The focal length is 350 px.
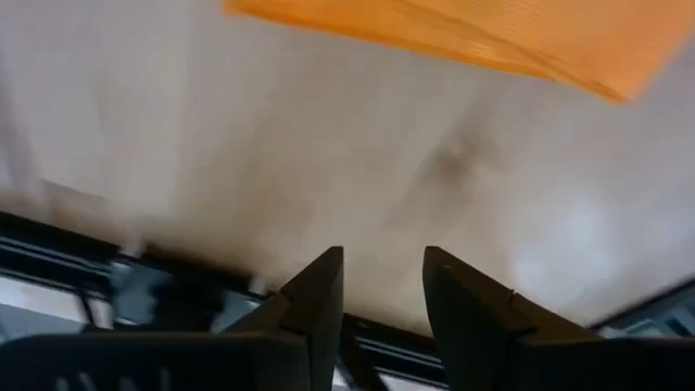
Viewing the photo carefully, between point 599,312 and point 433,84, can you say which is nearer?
point 433,84

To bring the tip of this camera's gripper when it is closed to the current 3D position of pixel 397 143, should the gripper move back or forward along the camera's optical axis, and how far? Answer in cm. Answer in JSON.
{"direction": "forward", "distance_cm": 8.9}

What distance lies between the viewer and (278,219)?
253 mm

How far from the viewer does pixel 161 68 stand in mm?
178

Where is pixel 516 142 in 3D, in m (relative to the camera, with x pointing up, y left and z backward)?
(0.031, -0.091, -0.191)

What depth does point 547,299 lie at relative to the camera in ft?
0.970

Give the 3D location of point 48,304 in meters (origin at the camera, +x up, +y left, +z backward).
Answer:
(-0.116, 0.332, -0.381)

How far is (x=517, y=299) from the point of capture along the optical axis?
0.225ft

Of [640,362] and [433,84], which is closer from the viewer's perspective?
[640,362]

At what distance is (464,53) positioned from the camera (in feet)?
0.526

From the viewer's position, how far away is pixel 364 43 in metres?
0.161

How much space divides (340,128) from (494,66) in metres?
0.083

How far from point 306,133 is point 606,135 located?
0.160 m

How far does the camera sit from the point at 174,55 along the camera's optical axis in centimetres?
17.3

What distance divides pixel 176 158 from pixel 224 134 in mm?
41

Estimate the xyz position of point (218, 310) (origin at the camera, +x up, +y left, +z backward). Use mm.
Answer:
(-96, 114, -302)

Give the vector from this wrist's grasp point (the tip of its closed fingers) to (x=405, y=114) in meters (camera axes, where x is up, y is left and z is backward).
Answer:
(0.064, -0.019, -0.075)

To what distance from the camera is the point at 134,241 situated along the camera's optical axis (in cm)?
28.8

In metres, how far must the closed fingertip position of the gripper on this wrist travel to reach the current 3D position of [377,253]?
0.163

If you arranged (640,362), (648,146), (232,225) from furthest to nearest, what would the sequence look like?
(232,225)
(648,146)
(640,362)

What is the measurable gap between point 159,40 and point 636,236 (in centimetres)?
31.0

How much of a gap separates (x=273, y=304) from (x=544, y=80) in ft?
0.540

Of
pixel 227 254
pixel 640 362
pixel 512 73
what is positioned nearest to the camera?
pixel 640 362

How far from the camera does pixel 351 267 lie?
287mm

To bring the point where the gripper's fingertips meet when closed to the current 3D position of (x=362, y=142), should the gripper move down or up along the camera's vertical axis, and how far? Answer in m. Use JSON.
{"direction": "up", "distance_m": 0.051}

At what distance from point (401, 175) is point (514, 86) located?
0.078m

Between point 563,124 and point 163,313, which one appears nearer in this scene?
point 563,124
